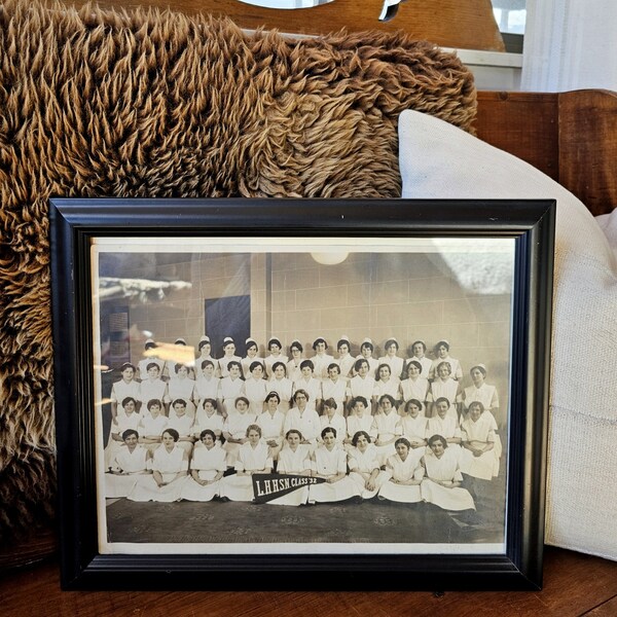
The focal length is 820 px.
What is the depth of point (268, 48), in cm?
74.0
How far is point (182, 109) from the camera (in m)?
0.700
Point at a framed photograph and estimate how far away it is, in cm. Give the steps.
Pixel: (301, 392)
Edges: (59, 392), (544, 392)
Apparent span = 544 - 59 = 485 px
Real span ≈ 39.1 cm
Depth = focal length × real span / apparent span = 820 × 39.1 / 485 = 66.1 cm
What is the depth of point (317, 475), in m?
0.668
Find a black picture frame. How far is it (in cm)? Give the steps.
Pixel: (301, 223)
Edges: (55, 379), (544, 396)
Apparent span = √((544 - 55)² + (396 - 379)²) = 489 px
Real span ≈ 38.9 cm
Depth = focal length × real span / apparent span = 820 × 38.9 / 489 = 65.2 cm
